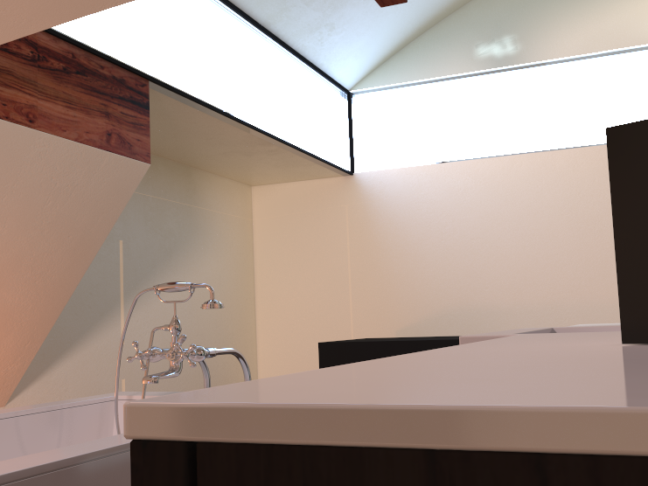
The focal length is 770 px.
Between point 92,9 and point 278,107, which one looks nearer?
point 92,9

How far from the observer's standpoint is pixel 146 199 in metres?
4.52

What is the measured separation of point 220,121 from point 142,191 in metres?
0.83

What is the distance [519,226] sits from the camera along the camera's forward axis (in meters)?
5.00

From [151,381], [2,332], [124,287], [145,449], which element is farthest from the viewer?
[124,287]

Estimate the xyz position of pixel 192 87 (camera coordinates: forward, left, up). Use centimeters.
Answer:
(366, 62, 73)

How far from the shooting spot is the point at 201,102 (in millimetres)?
3623

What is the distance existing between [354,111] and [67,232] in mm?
2972

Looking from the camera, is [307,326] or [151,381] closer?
[151,381]

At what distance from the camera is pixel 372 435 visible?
0.21m

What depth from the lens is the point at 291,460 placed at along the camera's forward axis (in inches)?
8.6

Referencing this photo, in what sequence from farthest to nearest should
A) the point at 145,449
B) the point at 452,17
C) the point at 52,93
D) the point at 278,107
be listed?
the point at 452,17
the point at 278,107
the point at 52,93
the point at 145,449

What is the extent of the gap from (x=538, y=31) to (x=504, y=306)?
181 cm

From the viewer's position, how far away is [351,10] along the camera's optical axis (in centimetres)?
471

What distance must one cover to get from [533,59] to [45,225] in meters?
3.45

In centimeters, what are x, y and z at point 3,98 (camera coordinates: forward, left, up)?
(249, 103, 46)

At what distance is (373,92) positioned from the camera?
553 centimetres

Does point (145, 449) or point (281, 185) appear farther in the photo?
point (281, 185)

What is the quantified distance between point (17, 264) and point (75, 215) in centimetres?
28

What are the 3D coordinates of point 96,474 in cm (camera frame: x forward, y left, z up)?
(140, 42, -42)

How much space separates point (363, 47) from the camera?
5.16 metres

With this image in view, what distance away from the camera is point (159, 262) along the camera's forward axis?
15.0 ft

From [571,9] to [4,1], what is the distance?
396 cm
